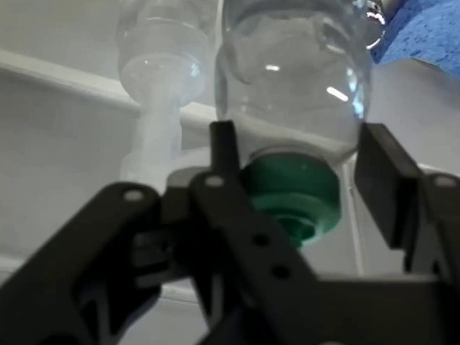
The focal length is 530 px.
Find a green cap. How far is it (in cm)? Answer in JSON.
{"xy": [291, 184], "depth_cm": 14.7}
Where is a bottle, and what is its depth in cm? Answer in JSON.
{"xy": [294, 60], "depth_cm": 16.4}
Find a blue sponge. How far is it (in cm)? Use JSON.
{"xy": [456, 29], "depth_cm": 36.9}
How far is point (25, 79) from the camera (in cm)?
28.3
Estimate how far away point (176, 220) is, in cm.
11.8
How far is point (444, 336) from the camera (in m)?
0.083
